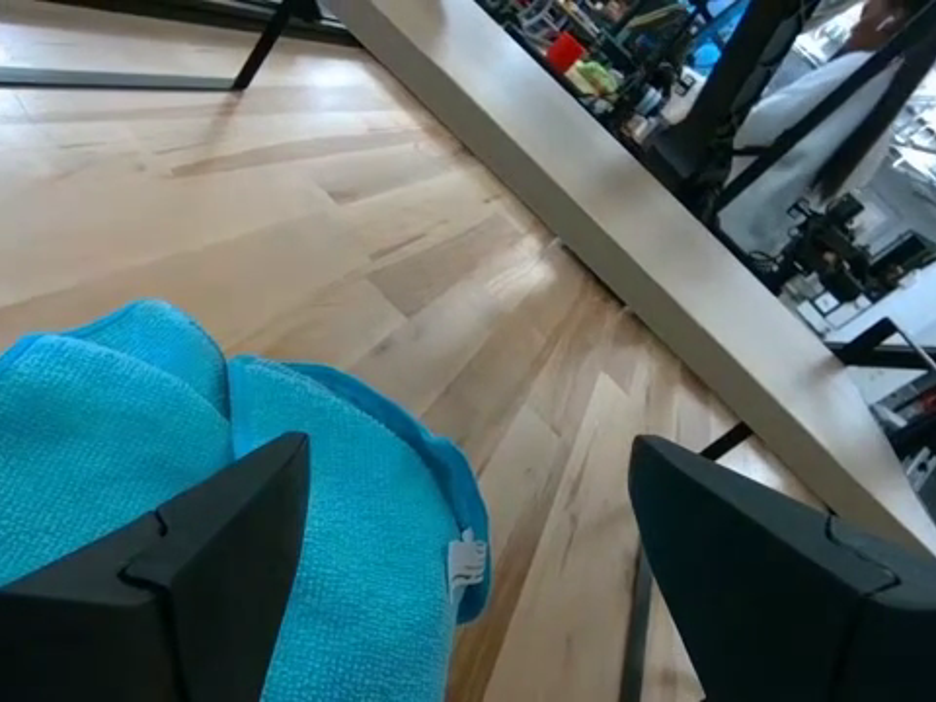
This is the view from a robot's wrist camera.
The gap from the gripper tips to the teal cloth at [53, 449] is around 6 in.
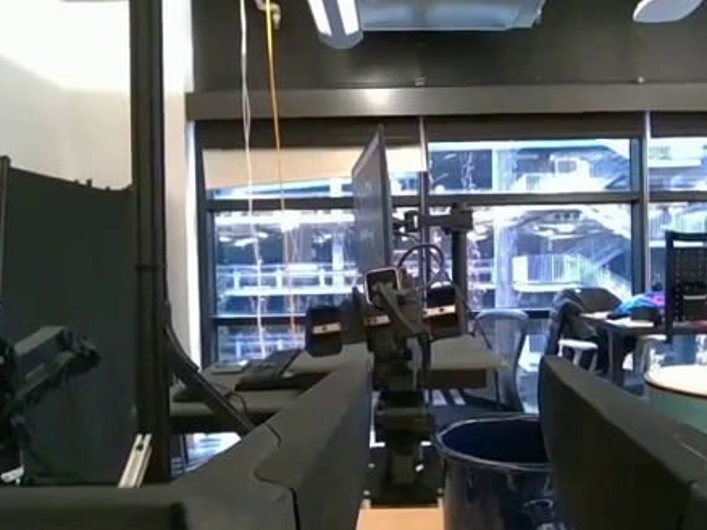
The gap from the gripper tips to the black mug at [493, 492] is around 7 in.
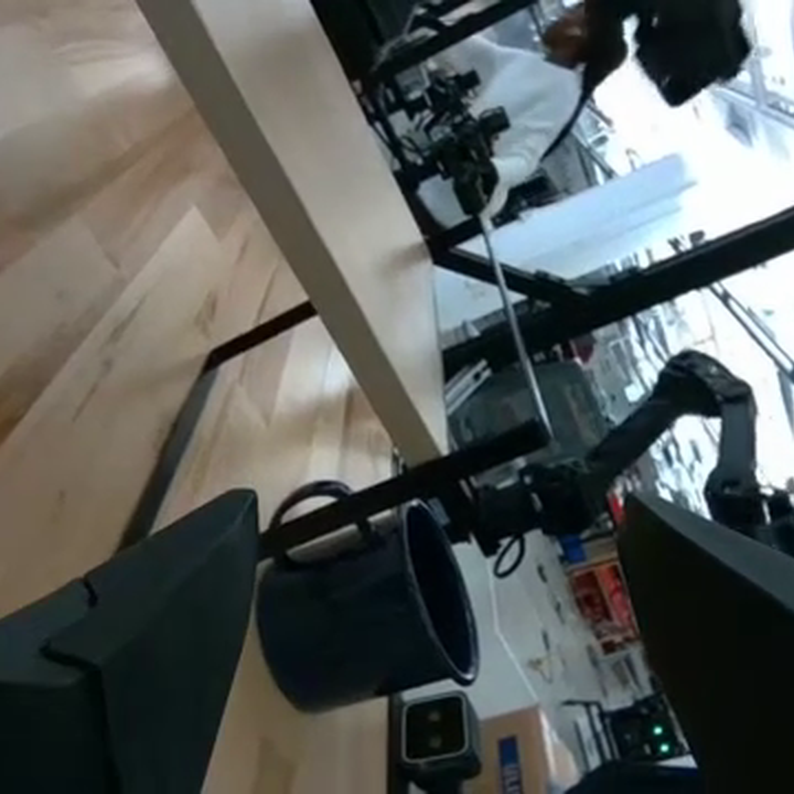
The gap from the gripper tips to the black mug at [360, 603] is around 10 in.
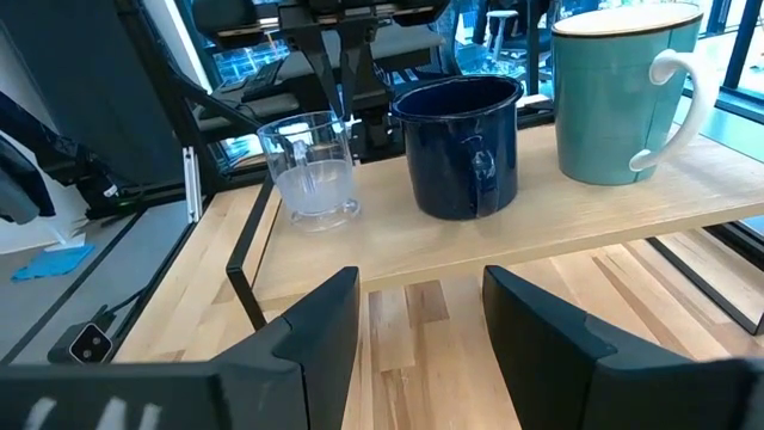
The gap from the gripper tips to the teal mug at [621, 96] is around 10 in.
